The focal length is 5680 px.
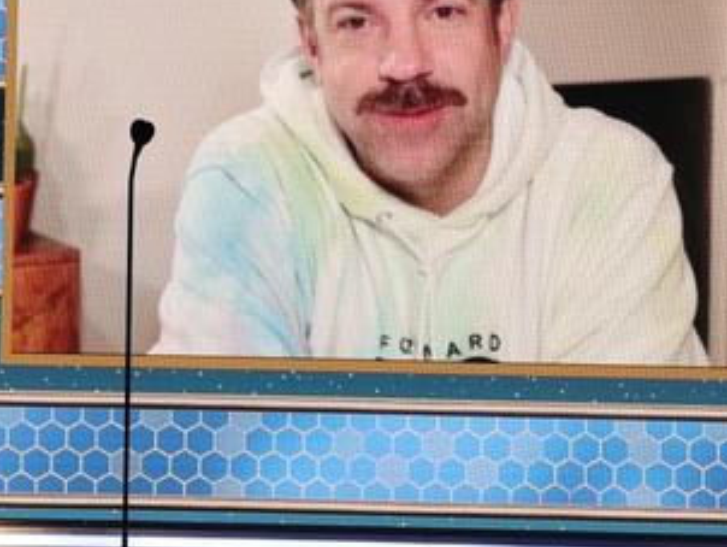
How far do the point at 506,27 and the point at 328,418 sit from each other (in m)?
1.10

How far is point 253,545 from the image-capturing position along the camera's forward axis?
14501mm

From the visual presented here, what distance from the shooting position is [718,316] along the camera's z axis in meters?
14.4

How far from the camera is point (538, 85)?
14.5 metres

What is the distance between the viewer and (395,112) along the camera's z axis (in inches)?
575

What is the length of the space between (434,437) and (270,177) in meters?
0.79

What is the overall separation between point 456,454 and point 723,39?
127cm

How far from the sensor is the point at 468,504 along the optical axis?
47.8 feet

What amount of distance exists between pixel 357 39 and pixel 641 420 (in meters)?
1.22

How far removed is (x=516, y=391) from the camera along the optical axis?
14.5 m

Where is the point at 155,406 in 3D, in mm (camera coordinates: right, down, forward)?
(-536, 341, 14617)

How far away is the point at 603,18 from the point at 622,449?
43.5 inches

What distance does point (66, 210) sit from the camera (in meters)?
14.6

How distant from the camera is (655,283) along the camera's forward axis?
14516 mm

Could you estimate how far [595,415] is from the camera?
1452 centimetres

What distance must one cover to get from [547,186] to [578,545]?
3.03 feet

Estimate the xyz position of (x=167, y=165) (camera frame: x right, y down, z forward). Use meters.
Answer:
(-0.50, -0.28, 14.55)

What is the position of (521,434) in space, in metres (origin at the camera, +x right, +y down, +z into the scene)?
(0.40, 0.41, 14.56)
